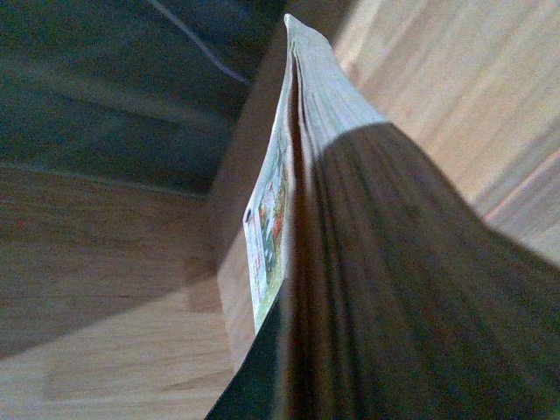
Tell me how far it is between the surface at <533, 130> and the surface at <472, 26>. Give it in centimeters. 6.2 cm
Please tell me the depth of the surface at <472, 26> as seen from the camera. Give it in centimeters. 15.6 cm
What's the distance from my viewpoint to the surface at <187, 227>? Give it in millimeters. 444 mm
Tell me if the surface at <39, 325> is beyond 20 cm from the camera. yes
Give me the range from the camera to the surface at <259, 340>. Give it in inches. 2.9 in
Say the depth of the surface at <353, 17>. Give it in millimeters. 240 mm
